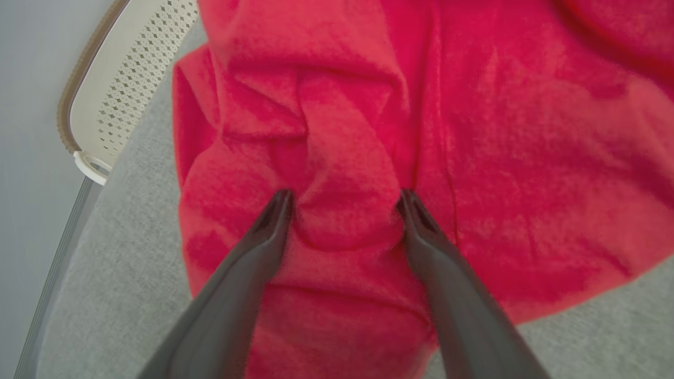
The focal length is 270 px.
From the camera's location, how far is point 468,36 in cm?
9.8

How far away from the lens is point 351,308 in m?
0.091

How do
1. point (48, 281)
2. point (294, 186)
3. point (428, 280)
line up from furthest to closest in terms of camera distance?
point (48, 281), point (294, 186), point (428, 280)

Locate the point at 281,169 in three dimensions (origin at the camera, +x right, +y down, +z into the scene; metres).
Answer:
(-0.021, -0.008, 0.101)

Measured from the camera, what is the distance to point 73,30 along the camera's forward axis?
303 millimetres

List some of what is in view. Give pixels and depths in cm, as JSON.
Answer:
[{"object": "cream perforated basket", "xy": [126, 67], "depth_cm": 36.8}]

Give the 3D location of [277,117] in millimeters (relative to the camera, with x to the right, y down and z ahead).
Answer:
(-22, -27, 98)

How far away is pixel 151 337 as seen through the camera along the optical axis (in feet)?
0.331

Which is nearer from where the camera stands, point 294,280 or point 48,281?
point 294,280

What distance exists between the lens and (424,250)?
0.255 feet

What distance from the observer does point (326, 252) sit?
3.62 inches

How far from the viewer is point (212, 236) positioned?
0.099 meters

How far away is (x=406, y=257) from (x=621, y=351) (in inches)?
3.13

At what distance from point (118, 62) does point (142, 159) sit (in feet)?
1.229

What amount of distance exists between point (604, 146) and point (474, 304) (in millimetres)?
75

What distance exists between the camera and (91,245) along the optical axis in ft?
0.363

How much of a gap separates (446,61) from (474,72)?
11 millimetres

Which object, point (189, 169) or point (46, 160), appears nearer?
point (189, 169)
